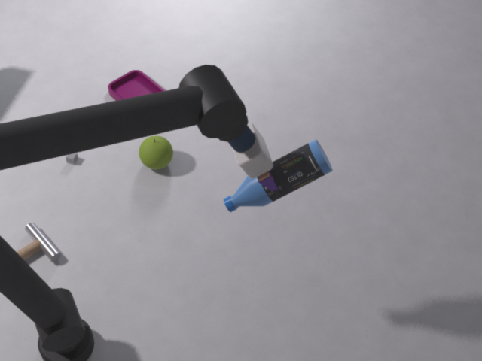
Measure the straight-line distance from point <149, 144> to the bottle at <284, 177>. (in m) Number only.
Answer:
0.51
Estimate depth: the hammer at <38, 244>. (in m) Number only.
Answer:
1.57
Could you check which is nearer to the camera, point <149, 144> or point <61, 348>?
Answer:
point <61, 348>
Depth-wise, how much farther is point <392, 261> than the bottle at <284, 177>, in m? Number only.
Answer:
0.30
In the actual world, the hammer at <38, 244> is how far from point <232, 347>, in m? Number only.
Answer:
0.49
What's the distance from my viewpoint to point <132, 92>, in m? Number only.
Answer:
1.90
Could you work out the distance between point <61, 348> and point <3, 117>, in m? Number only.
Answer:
0.75
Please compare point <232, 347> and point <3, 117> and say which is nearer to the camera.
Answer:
point <232, 347>
